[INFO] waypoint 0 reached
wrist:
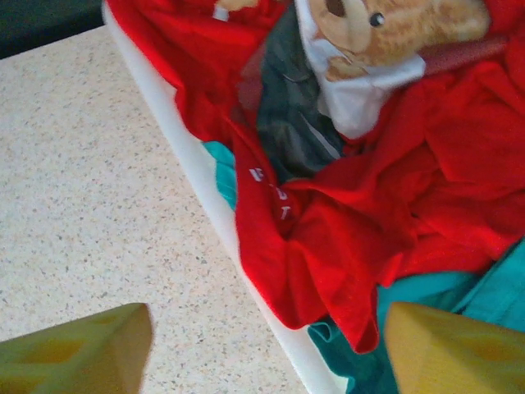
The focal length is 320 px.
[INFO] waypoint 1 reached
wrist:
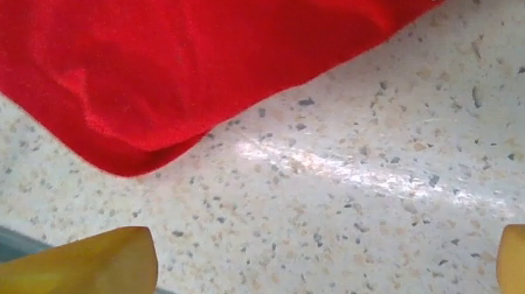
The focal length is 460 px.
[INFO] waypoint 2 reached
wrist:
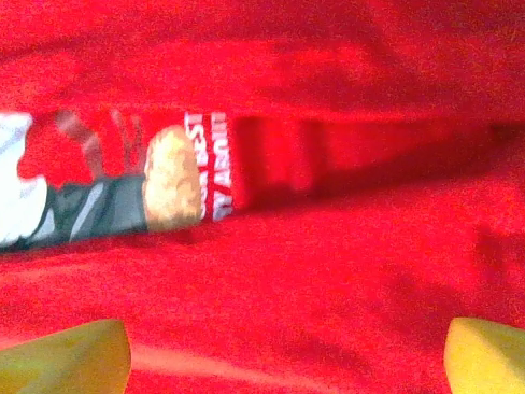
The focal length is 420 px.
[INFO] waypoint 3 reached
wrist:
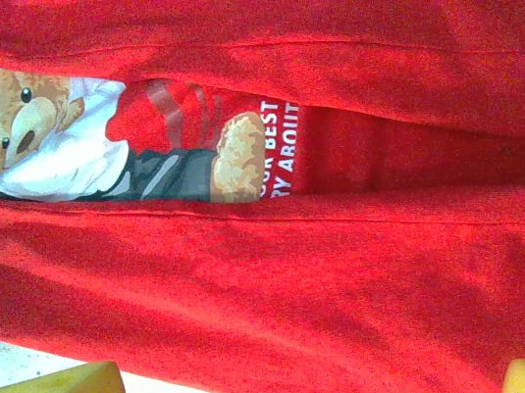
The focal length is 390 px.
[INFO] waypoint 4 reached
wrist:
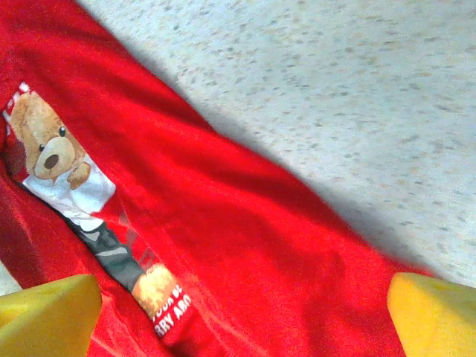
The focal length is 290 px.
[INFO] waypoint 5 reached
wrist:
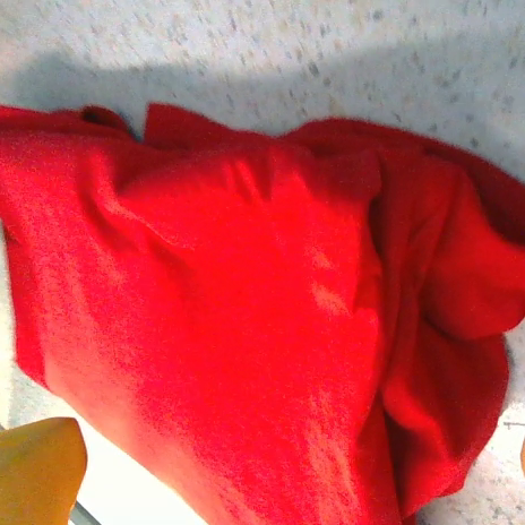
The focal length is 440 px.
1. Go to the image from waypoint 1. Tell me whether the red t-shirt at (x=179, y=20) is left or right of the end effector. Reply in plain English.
The lateral correction needed for the red t-shirt at (x=179, y=20) is to the left.
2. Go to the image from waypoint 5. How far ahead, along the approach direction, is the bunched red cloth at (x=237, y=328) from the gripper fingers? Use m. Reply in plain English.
Along the tool axis, the bunched red cloth at (x=237, y=328) sits beyond the tool tip by 0.062 metres.
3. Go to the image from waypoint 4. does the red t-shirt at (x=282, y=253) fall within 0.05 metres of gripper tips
no
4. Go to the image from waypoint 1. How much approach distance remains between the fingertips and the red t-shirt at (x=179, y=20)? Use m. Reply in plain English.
Only counting the approach direction, the red t-shirt at (x=179, y=20) is forward of the fingertip plane by 0.078 metres.
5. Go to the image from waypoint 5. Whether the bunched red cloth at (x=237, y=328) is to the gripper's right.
no
